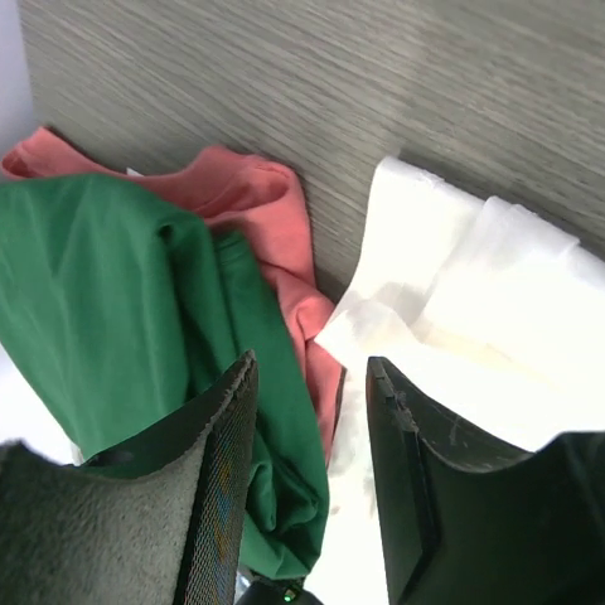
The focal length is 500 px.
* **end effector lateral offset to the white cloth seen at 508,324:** Right: 6 centimeters
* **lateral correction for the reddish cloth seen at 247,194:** Left: 3 centimeters
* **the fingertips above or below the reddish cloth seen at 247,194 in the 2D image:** Below
